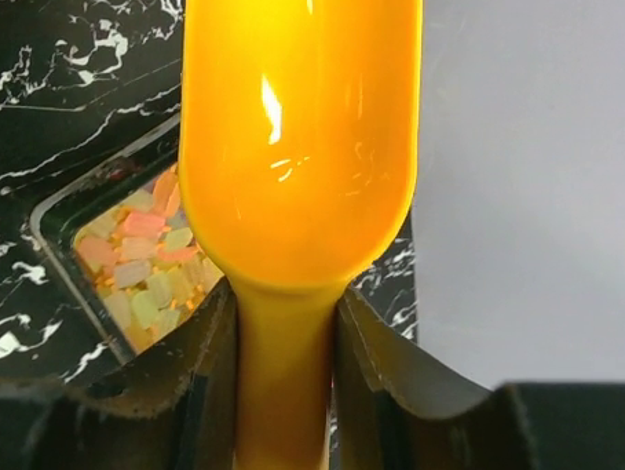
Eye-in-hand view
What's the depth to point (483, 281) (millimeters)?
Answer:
Approximately 638 mm
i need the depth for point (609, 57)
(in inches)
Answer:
Approximately 17.3 in
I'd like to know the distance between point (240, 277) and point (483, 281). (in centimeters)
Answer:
Approximately 56.1 cm
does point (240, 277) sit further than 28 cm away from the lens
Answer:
No
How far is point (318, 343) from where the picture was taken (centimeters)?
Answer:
Approximately 12.4 cm
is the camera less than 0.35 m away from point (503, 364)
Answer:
No
